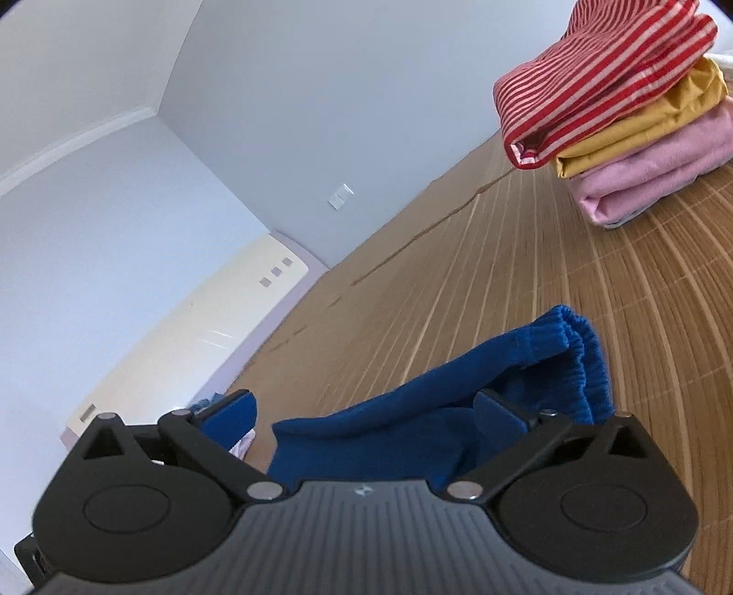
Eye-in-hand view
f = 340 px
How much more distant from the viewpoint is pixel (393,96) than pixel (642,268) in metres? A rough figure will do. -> 1.3
